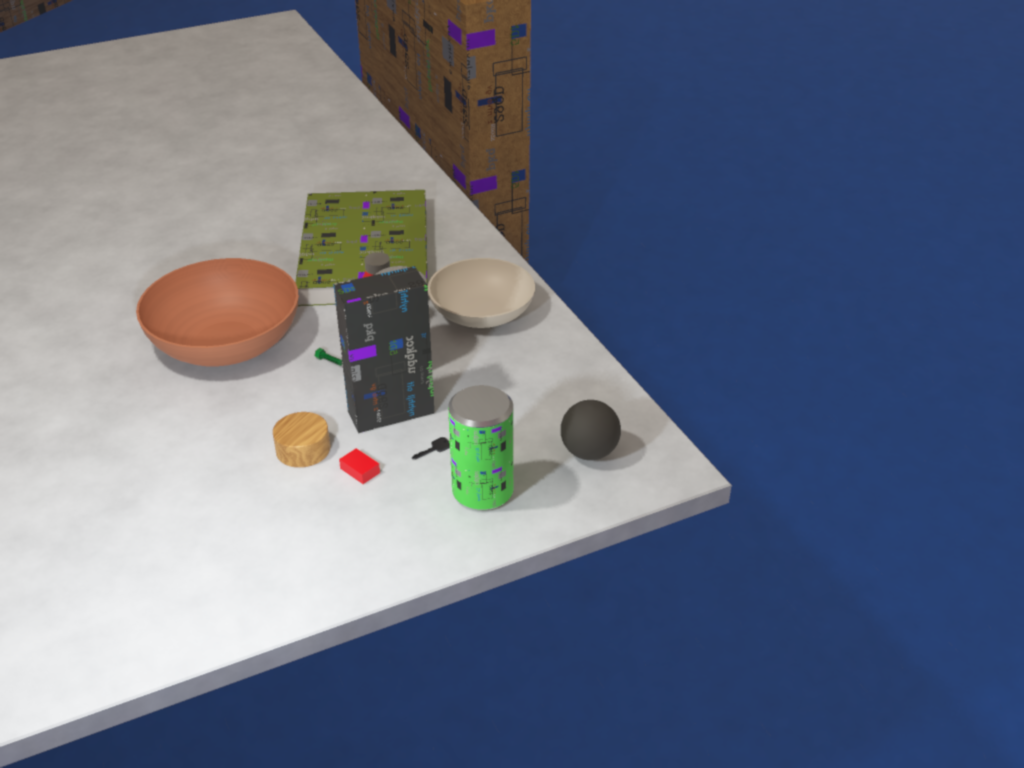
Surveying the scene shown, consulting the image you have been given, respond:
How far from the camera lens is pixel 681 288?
128.65 inches

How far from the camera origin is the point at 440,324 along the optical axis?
1503 mm

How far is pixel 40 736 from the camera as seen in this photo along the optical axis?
1.03m

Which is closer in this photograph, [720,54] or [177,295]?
[177,295]

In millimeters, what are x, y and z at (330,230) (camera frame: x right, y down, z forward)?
(-252, -213, 1632)

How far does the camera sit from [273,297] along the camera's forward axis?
150.3 centimetres

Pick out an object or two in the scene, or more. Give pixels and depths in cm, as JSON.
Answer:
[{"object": "ball", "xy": [590, 430], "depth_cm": 125.5}, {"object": "book", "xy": [357, 235], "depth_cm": 162.1}]

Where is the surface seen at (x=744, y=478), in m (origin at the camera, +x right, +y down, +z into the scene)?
(0.526, 0.214, 2.660)

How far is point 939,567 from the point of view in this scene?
2446 millimetres

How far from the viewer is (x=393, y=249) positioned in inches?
62.70

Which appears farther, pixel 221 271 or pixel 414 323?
pixel 221 271

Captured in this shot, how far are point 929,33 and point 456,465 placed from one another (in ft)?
13.70

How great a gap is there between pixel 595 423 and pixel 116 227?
2.739 feet

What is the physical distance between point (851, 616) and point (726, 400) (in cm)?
70.0

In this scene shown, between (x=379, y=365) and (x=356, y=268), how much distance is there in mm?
303

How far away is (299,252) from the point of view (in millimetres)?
1587

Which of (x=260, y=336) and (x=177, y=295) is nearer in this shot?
(x=260, y=336)

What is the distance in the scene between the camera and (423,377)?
1.32m
